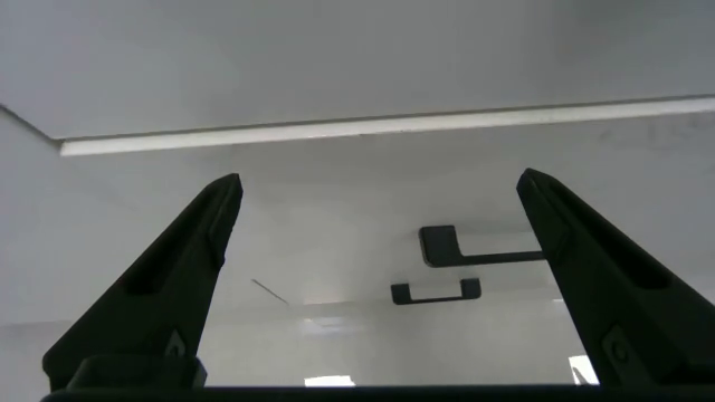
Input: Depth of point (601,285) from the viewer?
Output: About 0.09 m.
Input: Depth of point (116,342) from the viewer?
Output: About 0.07 m.
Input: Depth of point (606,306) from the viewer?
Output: About 0.09 m.
